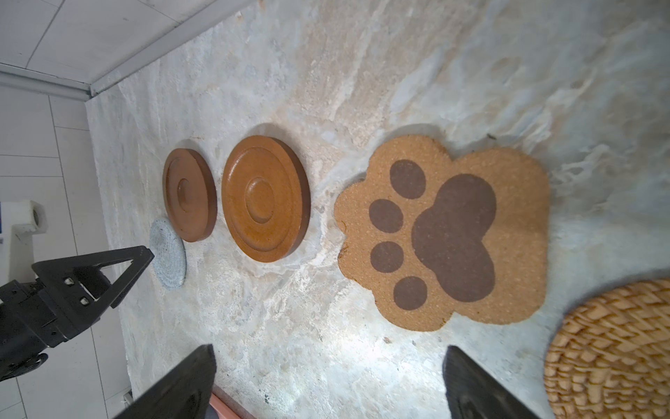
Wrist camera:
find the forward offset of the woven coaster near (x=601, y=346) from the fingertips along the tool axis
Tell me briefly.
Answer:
The woven coaster near (x=601, y=346): 0.5in.
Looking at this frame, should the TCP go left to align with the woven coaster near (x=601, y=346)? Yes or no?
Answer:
No
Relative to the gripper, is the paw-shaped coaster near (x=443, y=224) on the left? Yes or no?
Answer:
No
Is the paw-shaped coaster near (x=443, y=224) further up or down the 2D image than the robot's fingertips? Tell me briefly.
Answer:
In the 2D image, the paw-shaped coaster near (x=443, y=224) appears further up.
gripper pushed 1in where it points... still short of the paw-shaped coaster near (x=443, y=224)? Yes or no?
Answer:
Yes
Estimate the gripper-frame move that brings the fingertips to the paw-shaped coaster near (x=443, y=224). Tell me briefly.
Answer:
The gripper should go 2.9in right, 1.0in up and 2.4in forward.
